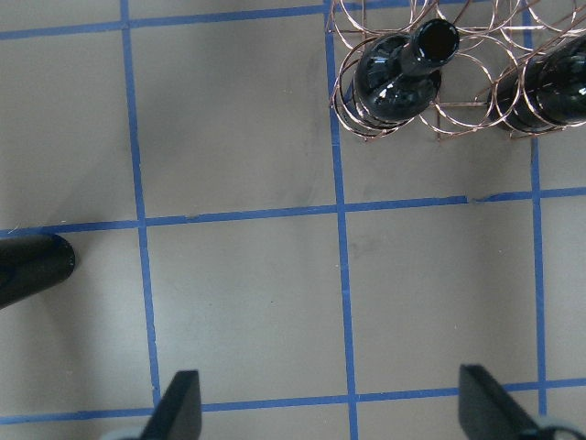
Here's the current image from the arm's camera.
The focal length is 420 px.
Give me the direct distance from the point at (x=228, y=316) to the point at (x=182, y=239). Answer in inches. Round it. About 4 in.
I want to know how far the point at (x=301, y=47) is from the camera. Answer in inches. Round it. About 20 in.
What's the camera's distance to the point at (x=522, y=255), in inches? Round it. About 20 in.
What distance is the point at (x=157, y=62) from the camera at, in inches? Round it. About 20 in.
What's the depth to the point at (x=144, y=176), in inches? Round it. About 20 in.
